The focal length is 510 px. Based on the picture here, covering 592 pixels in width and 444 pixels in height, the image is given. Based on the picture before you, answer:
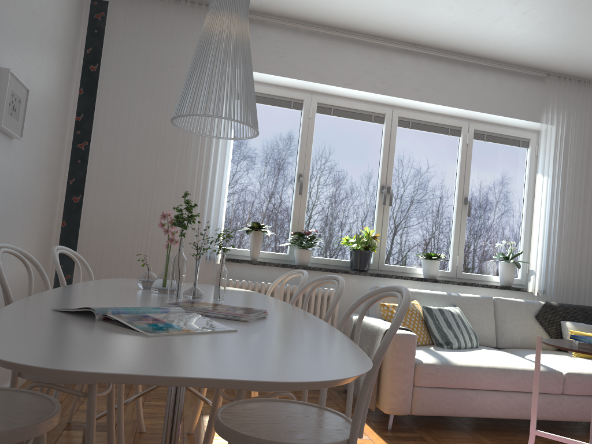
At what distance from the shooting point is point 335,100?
449 cm

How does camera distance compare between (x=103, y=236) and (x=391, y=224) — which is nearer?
(x=103, y=236)

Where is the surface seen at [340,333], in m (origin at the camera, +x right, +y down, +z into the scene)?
(0.12, 0.29, 1.43)

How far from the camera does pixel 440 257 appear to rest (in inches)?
174

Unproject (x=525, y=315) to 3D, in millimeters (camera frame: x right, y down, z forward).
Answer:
(1858, 683, 4145)

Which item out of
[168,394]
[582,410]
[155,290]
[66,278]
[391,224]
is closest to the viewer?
[168,394]

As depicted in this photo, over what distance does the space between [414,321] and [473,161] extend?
1.93m

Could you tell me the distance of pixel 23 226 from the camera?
3.00m

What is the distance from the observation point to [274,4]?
395 cm

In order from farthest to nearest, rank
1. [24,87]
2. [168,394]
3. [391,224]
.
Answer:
1. [391,224]
2. [24,87]
3. [168,394]

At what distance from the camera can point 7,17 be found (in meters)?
2.40

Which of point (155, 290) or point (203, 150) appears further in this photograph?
point (203, 150)

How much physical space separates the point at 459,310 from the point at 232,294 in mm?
2126

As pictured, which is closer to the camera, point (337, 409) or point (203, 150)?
point (337, 409)

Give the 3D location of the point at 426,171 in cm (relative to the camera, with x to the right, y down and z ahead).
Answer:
(120, -55, 470)

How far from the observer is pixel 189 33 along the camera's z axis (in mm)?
3954

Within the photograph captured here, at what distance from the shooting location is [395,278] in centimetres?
429

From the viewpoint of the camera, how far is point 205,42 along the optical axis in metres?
1.64

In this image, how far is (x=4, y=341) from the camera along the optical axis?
875 mm

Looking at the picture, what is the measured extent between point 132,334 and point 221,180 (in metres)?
2.96

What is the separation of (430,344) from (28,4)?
128 inches

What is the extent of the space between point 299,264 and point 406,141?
153 cm

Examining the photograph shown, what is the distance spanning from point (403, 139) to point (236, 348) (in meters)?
3.94
